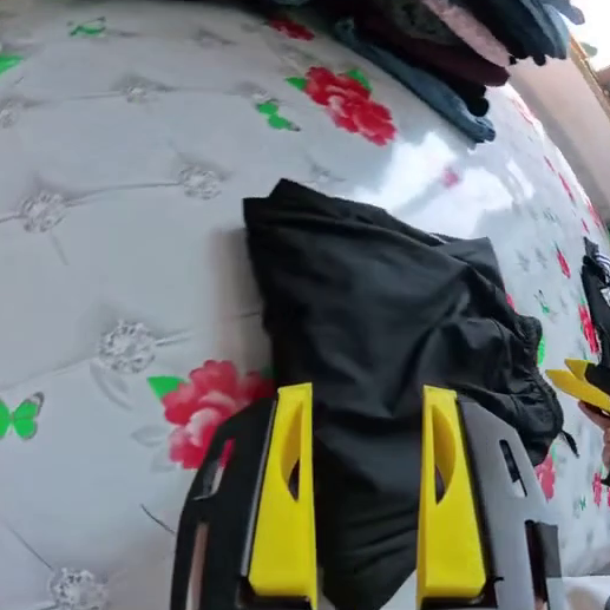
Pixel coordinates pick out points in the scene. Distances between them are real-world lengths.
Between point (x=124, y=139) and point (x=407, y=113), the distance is 46 cm.
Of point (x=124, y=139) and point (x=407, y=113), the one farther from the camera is point (x=407, y=113).
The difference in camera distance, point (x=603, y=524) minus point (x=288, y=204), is 22 cm.
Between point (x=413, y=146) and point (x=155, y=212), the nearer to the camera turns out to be point (x=155, y=212).
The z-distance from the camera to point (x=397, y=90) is 55 cm.
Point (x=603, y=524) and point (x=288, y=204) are 100 cm apart.
